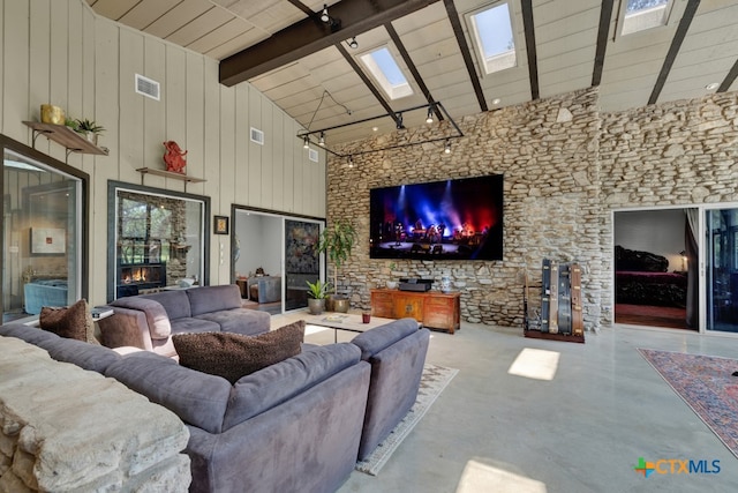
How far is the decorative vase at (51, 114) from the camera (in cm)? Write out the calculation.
Endpoints: (40, 114), (65, 114)
Actual span ≈ 20.7 cm
Span in pixels = 65 - 40 = 25 px
Focal length ≈ 330 px
Distance = focal length × actual span / span in pixels = 330 × 20.7 / 25 = 273.2 cm
